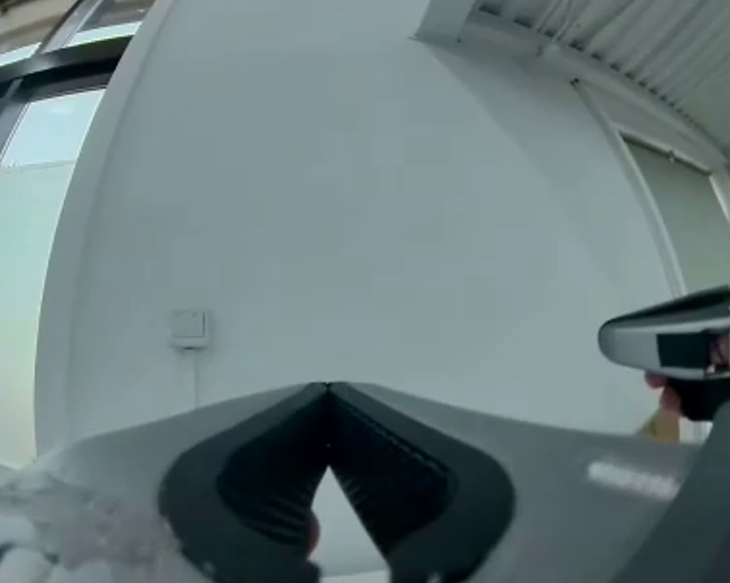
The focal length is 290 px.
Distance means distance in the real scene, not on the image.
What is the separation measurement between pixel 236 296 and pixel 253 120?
1.632 ft

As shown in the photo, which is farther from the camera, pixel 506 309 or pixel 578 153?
pixel 578 153

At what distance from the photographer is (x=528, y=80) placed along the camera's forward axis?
1.110 metres

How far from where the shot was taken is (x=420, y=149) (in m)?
0.800

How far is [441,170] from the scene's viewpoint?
802 mm

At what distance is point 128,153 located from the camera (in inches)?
21.98

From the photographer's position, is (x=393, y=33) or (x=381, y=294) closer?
(x=381, y=294)

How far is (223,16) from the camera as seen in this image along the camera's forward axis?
2.422 ft

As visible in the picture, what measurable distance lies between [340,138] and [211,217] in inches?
16.45

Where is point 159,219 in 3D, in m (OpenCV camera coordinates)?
(-0.477, -0.155, 0.560)

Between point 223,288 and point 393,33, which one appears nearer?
point 223,288

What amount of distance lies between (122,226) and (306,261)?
45.2 centimetres

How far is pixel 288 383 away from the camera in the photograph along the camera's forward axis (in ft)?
1.911

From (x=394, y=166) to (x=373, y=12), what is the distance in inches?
35.77

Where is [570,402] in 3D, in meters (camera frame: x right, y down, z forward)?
(0.579, 0.327, 0.755)

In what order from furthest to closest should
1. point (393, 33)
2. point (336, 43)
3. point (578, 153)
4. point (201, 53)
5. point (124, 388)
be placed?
point (578, 153) → point (393, 33) → point (336, 43) → point (201, 53) → point (124, 388)

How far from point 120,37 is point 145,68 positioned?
79.5cm

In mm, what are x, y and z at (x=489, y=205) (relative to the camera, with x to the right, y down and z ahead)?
(375, -243, 823)

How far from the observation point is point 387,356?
25.51 inches

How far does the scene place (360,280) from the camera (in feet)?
2.187

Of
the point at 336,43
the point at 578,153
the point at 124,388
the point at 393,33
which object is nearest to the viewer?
the point at 124,388

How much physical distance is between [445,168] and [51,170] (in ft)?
5.150

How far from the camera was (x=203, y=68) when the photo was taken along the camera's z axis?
2.191ft
